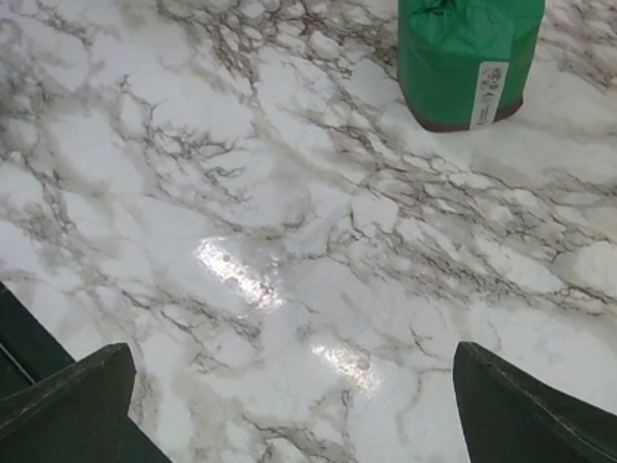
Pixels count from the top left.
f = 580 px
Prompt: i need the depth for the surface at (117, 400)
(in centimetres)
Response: 13.4 cm

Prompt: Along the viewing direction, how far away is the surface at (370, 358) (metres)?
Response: 0.436 m

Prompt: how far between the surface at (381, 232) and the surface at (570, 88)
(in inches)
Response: 8.6 in

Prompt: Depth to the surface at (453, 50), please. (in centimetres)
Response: 41.7 cm

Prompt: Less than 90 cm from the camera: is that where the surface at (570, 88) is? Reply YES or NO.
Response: YES

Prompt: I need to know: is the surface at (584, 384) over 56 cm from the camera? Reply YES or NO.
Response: NO

